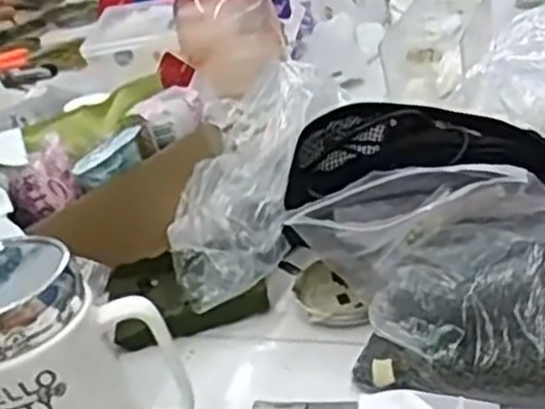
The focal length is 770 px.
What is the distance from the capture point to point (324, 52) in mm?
888

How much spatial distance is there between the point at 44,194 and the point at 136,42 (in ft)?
1.334

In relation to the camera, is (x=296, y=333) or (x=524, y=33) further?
(x=524, y=33)

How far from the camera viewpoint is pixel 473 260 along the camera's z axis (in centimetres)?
43.2

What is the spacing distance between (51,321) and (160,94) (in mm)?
318

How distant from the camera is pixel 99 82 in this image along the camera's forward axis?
968 mm

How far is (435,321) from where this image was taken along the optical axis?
41.9 cm

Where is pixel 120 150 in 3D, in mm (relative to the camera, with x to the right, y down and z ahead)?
(-107, -38, 617)

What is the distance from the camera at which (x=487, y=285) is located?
0.416m

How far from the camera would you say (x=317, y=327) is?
0.522 meters

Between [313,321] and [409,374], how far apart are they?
4.33 inches

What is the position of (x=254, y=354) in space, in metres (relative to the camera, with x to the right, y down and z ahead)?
(-0.011, 0.099, 0.517)

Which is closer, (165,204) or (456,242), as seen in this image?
(456,242)

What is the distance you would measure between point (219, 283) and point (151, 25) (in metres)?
0.539

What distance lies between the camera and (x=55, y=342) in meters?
0.392

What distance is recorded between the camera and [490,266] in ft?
1.386

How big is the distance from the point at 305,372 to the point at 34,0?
1.285 meters

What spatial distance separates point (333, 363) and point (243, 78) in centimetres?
45.1

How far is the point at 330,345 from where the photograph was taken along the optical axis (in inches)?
19.92

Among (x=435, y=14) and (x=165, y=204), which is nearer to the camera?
(x=165, y=204)

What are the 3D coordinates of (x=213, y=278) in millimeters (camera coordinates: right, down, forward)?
(-36, 49, 517)

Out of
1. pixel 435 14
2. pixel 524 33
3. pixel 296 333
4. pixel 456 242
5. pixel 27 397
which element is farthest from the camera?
pixel 435 14

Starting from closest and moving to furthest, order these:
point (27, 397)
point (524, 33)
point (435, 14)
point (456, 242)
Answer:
point (27, 397) → point (456, 242) → point (524, 33) → point (435, 14)
